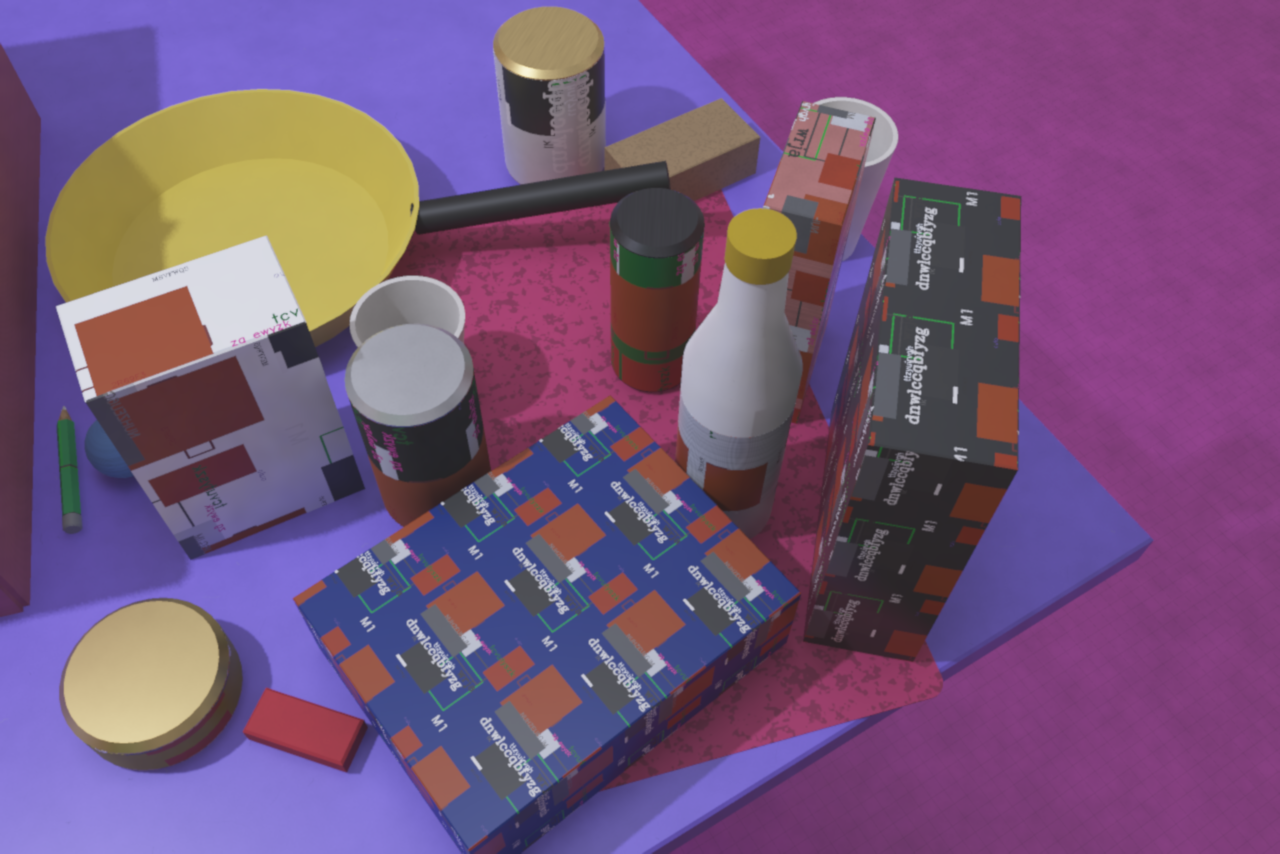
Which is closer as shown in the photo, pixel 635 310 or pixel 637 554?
pixel 637 554

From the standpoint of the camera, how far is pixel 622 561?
59.6cm

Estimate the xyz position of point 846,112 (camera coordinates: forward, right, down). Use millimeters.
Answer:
(622, 112, -170)

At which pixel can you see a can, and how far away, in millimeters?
[551, 93], 753 millimeters

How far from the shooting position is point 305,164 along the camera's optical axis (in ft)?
2.758

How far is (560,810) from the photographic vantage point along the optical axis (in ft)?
1.865

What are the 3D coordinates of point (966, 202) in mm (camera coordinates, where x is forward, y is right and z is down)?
(552, 157, -108)

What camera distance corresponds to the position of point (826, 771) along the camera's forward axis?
1.468 metres

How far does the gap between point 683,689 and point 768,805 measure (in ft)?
3.129

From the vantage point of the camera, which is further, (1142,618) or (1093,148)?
(1093,148)

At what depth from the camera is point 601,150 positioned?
0.824 meters

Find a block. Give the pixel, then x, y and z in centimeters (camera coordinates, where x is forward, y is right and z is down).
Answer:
(306, 729), at (59.5, -17.3, 15.7)

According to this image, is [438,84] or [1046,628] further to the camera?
[1046,628]

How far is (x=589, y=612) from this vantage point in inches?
22.82

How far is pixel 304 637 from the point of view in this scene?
639 millimetres

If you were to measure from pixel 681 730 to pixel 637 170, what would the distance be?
0.355m

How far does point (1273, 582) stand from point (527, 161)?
1.339 m

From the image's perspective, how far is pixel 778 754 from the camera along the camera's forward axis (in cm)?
60.7

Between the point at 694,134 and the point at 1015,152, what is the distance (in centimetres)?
147.9
